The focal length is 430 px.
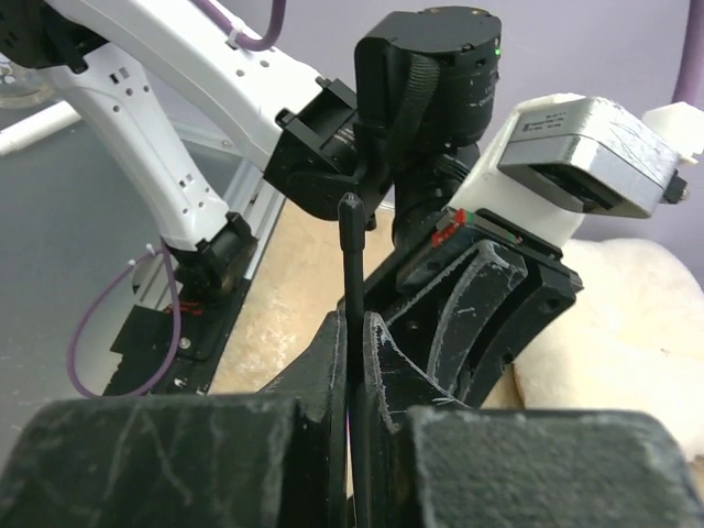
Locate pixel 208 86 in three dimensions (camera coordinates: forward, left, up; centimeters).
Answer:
(27.3, 9.7, 11.7)

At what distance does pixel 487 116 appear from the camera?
22.0 centimetres

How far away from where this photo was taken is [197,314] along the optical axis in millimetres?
564

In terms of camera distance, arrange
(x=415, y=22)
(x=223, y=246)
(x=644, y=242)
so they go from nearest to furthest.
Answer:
(x=415, y=22)
(x=223, y=246)
(x=644, y=242)

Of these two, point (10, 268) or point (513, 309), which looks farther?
point (10, 268)

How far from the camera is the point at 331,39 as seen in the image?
571 millimetres

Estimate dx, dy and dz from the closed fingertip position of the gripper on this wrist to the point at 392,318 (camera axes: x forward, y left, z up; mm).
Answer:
(53, -16, -4)

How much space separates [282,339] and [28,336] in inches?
11.92

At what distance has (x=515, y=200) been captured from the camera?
17.1 cm

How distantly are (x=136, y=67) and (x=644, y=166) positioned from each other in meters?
0.383

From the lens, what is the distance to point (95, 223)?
0.611 m

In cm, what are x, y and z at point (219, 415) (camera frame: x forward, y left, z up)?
(3.3, 1.1, -1.1)

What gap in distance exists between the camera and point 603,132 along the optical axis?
0.131 meters

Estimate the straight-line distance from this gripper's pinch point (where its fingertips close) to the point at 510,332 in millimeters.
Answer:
74

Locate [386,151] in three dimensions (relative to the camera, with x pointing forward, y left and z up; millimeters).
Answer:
(240, -14, 66)

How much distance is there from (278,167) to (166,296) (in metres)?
0.370

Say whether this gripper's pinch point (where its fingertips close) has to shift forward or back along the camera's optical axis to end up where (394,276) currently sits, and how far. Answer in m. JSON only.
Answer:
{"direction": "forward", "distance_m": 0.055}

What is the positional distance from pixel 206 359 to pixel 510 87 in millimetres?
534

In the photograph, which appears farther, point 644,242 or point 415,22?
point 644,242

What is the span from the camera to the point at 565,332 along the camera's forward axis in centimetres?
52.8

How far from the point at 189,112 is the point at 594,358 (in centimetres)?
71.0

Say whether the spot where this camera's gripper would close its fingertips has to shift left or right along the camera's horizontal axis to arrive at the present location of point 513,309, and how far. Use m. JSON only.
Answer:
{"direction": "right", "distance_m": 0.065}

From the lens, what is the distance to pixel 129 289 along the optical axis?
0.570 meters

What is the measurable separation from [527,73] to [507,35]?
0.058m

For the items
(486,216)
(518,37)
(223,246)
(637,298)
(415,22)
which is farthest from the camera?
(637,298)

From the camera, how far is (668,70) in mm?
520

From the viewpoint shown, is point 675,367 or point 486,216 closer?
point 486,216
